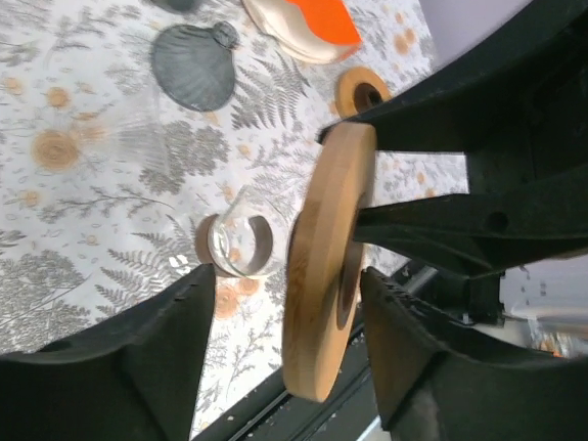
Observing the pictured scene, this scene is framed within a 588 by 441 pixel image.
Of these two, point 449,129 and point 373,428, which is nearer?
point 449,129

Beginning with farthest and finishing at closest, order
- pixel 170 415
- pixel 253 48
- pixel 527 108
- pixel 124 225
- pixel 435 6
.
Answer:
pixel 435 6 > pixel 253 48 > pixel 124 225 > pixel 527 108 > pixel 170 415

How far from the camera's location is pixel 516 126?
168mm

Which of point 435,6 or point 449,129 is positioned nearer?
point 449,129

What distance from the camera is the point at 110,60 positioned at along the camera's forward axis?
0.43m

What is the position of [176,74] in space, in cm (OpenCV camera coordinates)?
(-14.0, -17.4, 47.3)

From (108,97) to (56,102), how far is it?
5.1 centimetres

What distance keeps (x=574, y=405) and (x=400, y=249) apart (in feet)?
0.49

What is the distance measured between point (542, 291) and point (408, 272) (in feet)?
0.68

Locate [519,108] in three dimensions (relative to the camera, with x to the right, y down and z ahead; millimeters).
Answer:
(94, -47, 166)

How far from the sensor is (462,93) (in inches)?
6.25

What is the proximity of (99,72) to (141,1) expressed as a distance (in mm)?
107

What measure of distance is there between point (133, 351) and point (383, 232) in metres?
0.12

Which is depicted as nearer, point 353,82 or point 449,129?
point 449,129

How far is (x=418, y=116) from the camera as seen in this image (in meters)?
0.17

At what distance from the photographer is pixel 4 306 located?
350 millimetres

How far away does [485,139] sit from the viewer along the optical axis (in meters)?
0.19

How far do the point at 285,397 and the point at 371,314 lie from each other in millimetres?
435

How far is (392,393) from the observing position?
99mm

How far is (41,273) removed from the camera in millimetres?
370

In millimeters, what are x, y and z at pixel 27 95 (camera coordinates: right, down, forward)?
(-258, -121, 380)

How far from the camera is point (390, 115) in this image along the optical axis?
17.6 centimetres

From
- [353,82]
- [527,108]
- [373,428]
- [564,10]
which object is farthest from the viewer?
[353,82]
